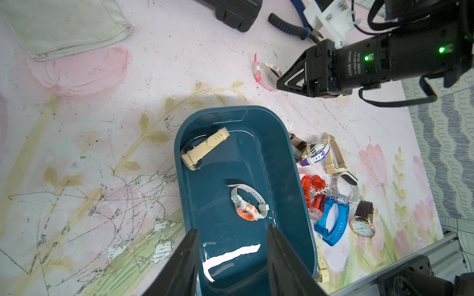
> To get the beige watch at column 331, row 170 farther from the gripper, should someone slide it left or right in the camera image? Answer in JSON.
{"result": "right"}
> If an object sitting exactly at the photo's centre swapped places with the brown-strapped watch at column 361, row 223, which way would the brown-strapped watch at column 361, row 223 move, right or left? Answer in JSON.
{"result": "left"}
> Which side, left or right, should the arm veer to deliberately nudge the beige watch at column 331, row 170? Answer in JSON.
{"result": "right"}
